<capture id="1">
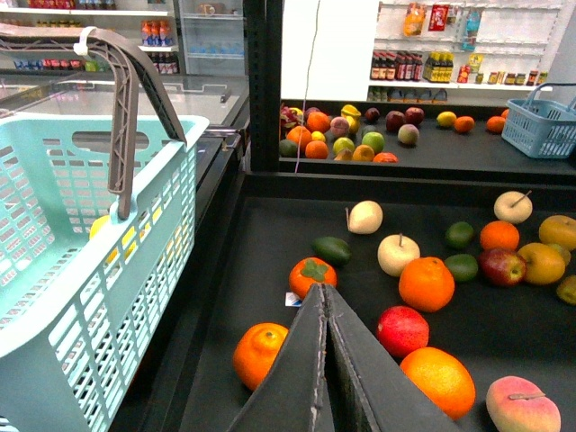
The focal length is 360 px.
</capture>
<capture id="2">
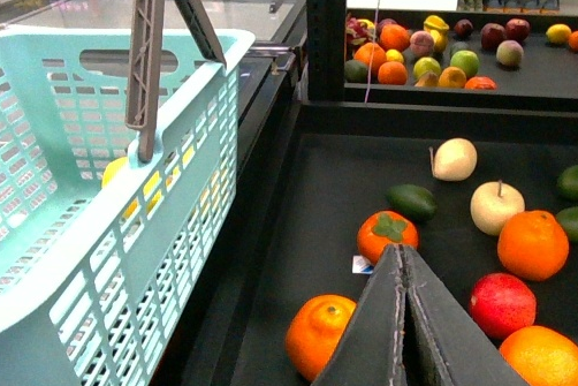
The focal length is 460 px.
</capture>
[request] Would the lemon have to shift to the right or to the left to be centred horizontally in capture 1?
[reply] Left
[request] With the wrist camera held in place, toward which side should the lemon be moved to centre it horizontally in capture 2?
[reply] Left
